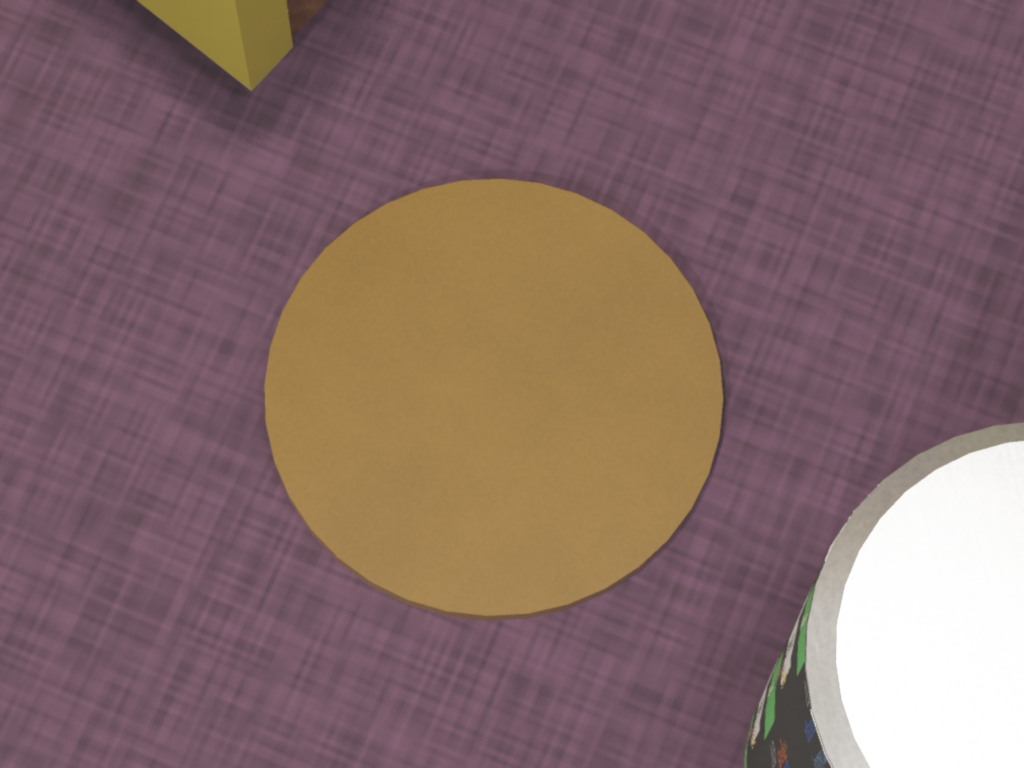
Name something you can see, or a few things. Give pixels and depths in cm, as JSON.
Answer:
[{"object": "coaster", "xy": [493, 399], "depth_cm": 53.8}]

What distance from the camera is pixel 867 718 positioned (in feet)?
1.355

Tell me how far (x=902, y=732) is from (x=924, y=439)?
0.448ft

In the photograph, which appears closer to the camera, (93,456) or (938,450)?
(938,450)

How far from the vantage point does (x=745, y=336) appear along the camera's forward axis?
54.7 cm

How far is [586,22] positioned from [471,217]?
49 mm

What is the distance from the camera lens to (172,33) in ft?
1.854

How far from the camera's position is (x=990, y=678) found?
0.415 meters

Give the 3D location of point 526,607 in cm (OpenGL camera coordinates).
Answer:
(0.3, -4.1, -52.6)

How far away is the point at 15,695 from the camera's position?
1.719ft

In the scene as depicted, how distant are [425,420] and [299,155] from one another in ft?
0.199

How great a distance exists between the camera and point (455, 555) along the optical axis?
0.529 m

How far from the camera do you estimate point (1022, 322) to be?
0.549 metres

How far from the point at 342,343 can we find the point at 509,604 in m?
0.060

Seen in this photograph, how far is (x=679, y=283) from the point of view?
0.546 metres

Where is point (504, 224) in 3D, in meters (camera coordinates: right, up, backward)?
(-0.001, 0.031, -0.549)
